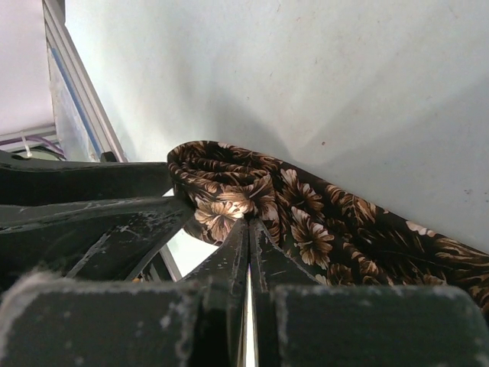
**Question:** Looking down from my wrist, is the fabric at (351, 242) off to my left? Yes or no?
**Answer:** no

